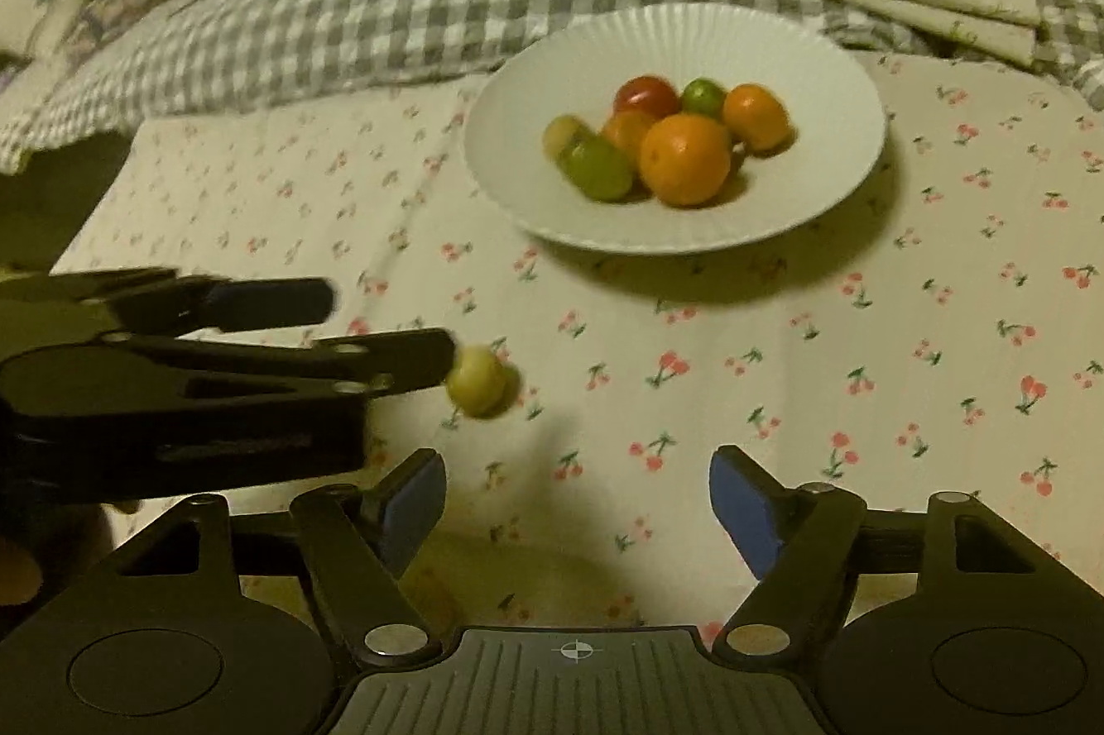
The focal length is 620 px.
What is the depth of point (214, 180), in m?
0.41
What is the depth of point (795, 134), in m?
0.29
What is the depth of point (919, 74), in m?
0.30
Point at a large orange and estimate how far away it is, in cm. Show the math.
Pixel: (685, 163)
Opposite edges: (685, 113), (685, 206)
Span in pixels = 206 - 113 = 93 px
Actual span ~ 4.1 cm
Distance = focal length * actual span / span in pixels = 620 * 4.1 / 93 = 27.3 cm
